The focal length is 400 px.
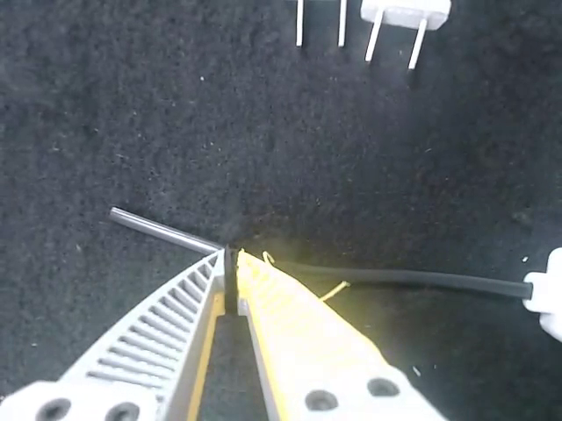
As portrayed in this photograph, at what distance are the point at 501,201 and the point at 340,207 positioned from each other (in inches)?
1.94

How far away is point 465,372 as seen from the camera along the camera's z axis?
0.411 feet

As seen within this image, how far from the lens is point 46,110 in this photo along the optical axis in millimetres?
127

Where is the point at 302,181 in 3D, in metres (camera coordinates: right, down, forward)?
(0.010, -0.007, 0.125)

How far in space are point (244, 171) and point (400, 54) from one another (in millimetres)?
60

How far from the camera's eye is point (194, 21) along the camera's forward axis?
0.125 meters

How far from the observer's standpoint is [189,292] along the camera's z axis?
106mm

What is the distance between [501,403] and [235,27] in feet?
0.471

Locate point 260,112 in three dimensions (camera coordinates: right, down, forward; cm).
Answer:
(-0.3, -2.9, 12.5)

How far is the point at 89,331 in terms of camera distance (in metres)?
0.129

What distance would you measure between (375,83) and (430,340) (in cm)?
8.2

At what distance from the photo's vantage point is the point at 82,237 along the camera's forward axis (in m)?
0.128

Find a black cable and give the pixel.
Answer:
(413, 278)

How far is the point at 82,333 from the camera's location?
0.129 meters

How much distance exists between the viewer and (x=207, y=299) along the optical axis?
102 mm
